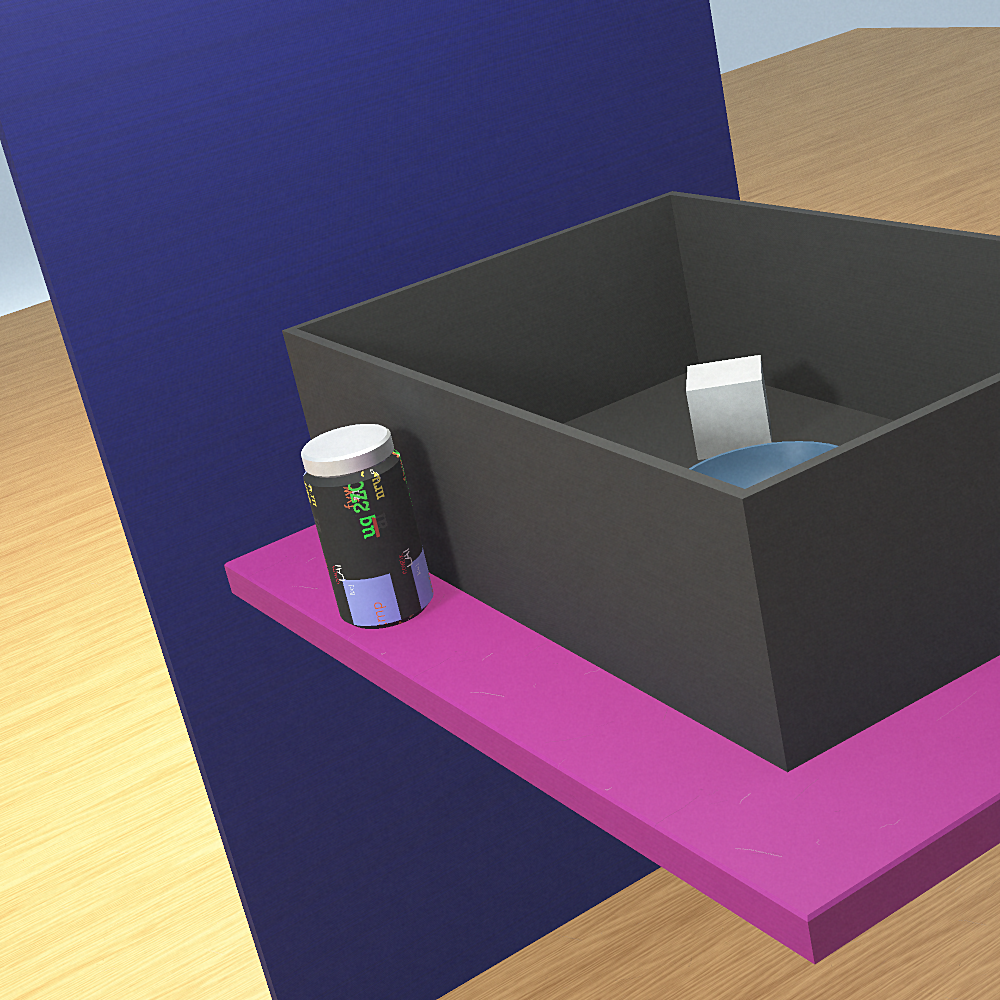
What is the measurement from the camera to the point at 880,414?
1415mm

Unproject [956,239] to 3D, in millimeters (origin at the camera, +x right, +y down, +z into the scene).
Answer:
(335, -191, 1265)

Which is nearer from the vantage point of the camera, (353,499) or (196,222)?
(353,499)

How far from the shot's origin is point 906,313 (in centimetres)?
134.2

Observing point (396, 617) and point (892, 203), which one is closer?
point (396, 617)

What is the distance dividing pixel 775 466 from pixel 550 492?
274 mm

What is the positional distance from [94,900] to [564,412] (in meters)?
1.087

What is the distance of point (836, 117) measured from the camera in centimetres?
566.3

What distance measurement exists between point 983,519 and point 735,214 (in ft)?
1.809

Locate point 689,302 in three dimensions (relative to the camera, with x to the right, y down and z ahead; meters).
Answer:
(0.176, -0.183, 1.595)

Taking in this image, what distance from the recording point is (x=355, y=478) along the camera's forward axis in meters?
1.201

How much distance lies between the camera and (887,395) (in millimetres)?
1399

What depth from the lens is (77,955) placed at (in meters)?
2.137

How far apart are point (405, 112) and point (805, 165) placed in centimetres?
368.3

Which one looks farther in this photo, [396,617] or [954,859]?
[396,617]

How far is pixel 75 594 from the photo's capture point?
10.570 feet

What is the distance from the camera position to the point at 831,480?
0.935 m
